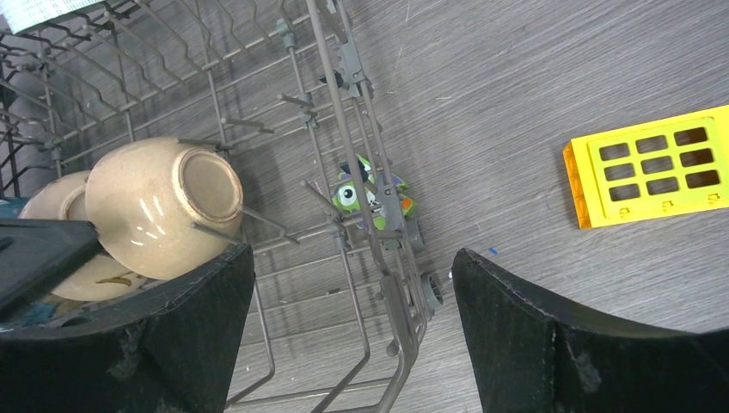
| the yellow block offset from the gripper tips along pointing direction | 4 in. |
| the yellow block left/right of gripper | Right. |
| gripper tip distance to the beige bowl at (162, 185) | 7 in. |
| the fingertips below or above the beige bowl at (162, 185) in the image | Below. |
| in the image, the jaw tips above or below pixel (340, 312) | Above. |
